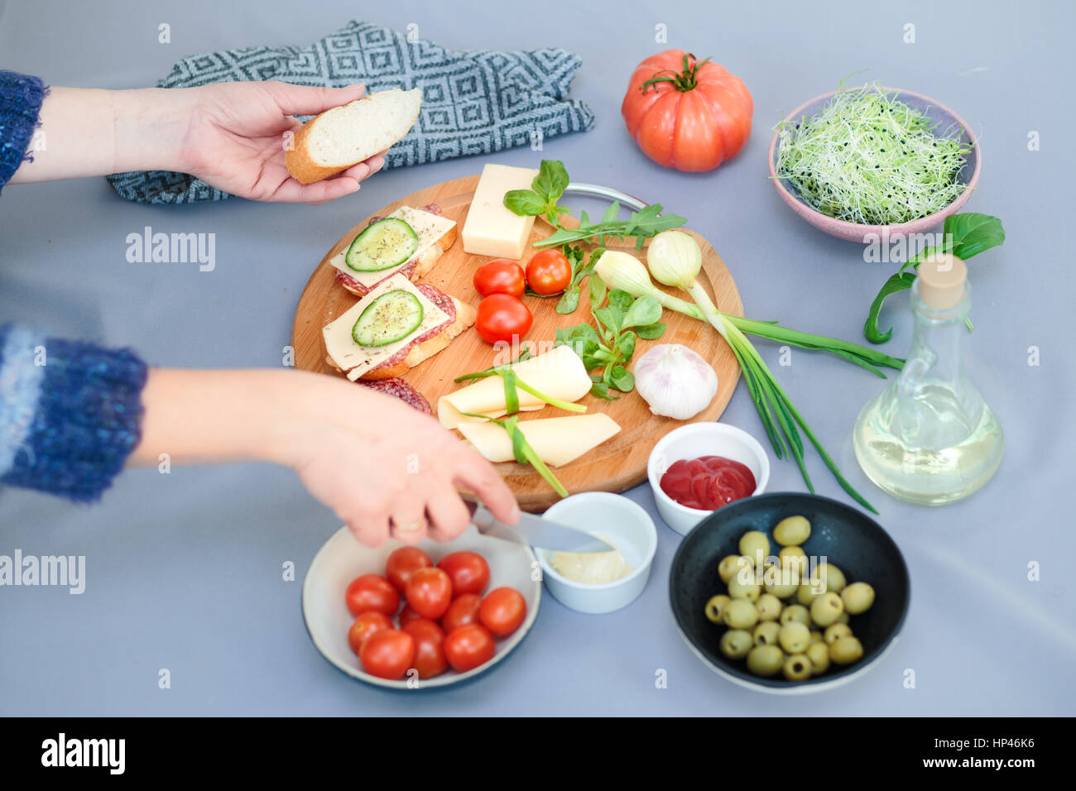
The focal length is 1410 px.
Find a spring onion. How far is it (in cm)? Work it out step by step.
Position in the image: (759, 379)
Edges: (606, 254), (875, 510)
Size in pixels = sqrt((875 - 606)^2 + (510 - 254)^2) = 371 px
Real size: about 25.9 cm
Distance from the camera = focal length * real size / size in pixels = 1410 * 25.9 / 371 = 98.4 cm
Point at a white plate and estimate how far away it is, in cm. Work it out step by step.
Position in the image: (373, 560)
Edges: (302, 607), (539, 582)
Size in pixels = sqrt((539 - 302)^2 + (607 - 582)^2) = 238 px
Real size: about 14.3 cm
Distance from the camera = focal length * real size / size in pixels = 1410 * 14.3 / 238 = 84.7 cm
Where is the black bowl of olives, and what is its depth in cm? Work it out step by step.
Position in the image: (790, 592)
Edges: (670, 587), (908, 596)
Size in pixels = sqrt((908 - 670)^2 + (596 - 587)^2) = 238 px
Real size: about 13.8 cm
Distance from the camera = focal length * real size / size in pixels = 1410 * 13.8 / 238 = 81.8 cm
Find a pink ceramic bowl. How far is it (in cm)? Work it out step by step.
Position in the image: (892, 230)
Edges: (778, 194), (980, 153)
Size in pixels = sqrt((980 - 778)^2 + (194 - 153)^2) = 206 px
Real size: about 14.8 cm
Distance from the camera = focal length * real size / size in pixels = 1410 * 14.8 / 206 = 101.3 cm
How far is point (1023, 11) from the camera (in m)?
1.190
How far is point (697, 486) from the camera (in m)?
0.890
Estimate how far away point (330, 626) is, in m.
0.833
